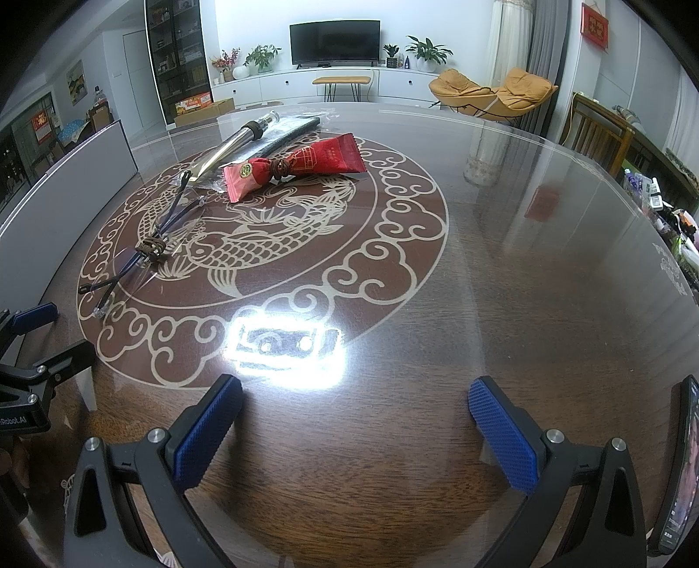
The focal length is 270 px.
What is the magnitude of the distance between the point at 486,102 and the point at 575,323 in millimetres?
1888

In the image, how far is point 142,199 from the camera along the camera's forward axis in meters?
0.228

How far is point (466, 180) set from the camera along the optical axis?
0.227 m

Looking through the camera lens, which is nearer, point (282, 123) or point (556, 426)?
point (556, 426)

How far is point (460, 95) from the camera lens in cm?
132.5

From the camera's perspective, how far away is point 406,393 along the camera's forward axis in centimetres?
11.3

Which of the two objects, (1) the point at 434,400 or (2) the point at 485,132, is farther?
(2) the point at 485,132

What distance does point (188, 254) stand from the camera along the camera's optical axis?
0.550 ft

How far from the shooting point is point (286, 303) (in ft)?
0.466

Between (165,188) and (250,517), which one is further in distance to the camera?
(165,188)

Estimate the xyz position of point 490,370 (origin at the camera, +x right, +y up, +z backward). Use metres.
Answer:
(0.068, -0.035, -0.118)

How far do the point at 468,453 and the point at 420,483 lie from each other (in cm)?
2.5

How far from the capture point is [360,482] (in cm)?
9.1

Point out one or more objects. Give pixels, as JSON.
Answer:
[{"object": "dark phone", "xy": [679, 472]}, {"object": "brown tie", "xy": [279, 170]}]

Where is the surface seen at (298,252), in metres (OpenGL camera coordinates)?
(-0.035, 0.029, -0.165)

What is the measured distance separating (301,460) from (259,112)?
54.8cm

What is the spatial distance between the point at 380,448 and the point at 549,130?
9.285ft

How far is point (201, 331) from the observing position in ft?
0.430
